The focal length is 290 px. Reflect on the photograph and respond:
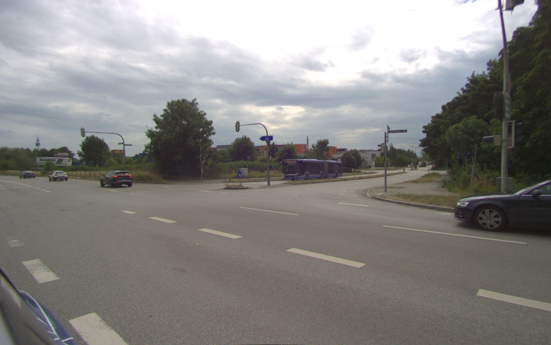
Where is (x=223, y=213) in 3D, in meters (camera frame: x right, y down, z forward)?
(-1.67, 1.43, 10.10)

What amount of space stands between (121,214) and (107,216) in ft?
1.58

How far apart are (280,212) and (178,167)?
30176 millimetres

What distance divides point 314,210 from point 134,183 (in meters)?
20.5

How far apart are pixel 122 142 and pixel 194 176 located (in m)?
9.55

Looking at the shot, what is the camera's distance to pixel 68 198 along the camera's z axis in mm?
16989

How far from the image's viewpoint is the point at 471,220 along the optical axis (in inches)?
332

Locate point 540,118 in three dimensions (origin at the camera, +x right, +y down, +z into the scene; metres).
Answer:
(13.73, -2.62, 14.59)

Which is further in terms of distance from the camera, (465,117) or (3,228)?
(465,117)

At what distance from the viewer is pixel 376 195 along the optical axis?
1537 centimetres

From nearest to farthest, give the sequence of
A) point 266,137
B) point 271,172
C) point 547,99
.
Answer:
point 547,99 → point 266,137 → point 271,172

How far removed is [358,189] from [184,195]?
12.6 metres

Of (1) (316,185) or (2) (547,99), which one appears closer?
(2) (547,99)

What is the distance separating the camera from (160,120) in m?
38.2

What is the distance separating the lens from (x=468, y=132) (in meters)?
25.8

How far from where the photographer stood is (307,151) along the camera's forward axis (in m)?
61.6

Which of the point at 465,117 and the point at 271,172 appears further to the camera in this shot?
the point at 271,172

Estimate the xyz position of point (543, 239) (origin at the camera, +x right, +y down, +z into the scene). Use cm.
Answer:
(576, 139, 606)

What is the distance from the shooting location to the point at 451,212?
33.1 ft

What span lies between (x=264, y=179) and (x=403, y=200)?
91.1 ft

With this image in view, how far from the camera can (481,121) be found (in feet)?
82.4

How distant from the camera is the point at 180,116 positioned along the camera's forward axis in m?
37.9

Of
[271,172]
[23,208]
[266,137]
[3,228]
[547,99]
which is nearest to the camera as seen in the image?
[3,228]
